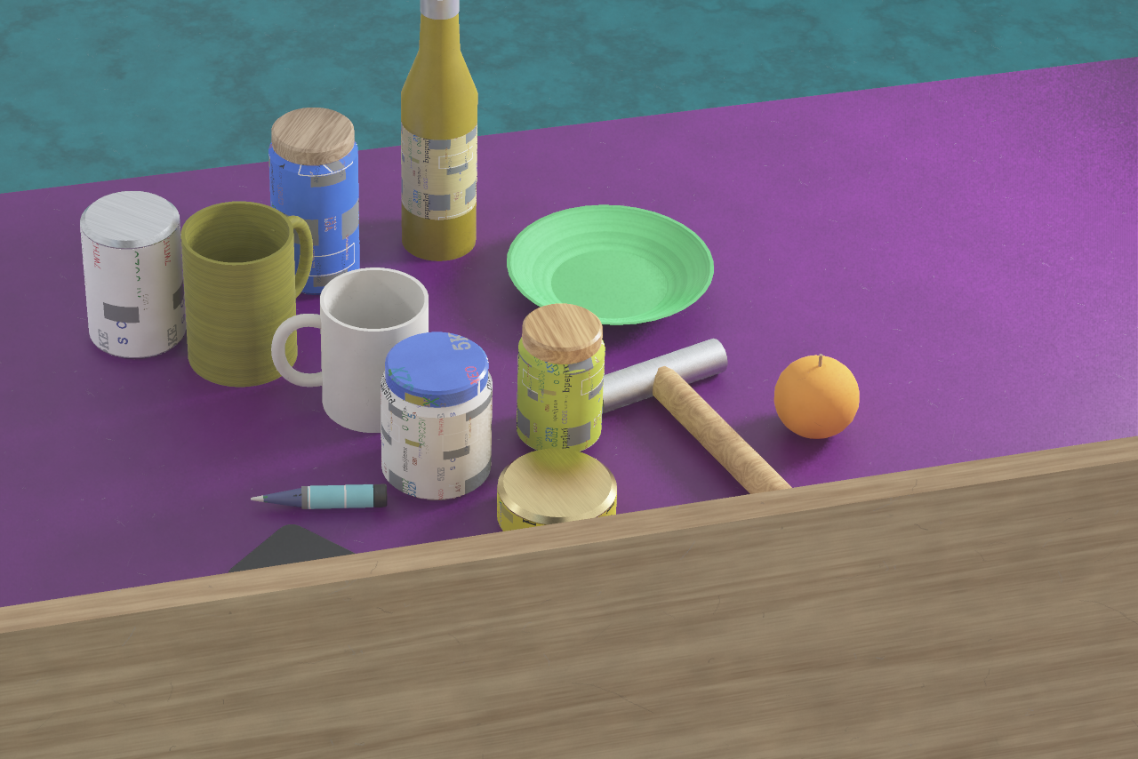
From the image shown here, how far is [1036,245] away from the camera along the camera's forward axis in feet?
8.026

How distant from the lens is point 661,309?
2346 mm

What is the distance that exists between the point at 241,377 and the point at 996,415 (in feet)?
1.867

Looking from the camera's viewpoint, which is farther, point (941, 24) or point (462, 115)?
point (941, 24)

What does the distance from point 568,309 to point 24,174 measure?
2.129m

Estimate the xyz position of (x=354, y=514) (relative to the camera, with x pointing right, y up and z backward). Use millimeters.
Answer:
(-154, -96, -2152)

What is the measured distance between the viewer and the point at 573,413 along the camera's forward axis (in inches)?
85.92

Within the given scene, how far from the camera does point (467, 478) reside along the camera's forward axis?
2157 millimetres

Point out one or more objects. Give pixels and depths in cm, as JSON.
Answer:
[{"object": "jar", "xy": [436, 416], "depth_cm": 211.4}, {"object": "plate", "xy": [611, 263], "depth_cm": 240.2}]

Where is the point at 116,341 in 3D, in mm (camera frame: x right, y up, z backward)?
(-342, 29, -2276)

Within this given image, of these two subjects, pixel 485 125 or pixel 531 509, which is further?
pixel 485 125

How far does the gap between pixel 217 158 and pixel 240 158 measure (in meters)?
0.032

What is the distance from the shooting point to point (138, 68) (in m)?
4.392

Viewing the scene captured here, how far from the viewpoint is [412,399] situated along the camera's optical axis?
2112 millimetres

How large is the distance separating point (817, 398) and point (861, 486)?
1.770 ft

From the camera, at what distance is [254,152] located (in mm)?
4225

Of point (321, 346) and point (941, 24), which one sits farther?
point (941, 24)

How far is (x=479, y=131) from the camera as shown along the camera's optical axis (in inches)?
168.68
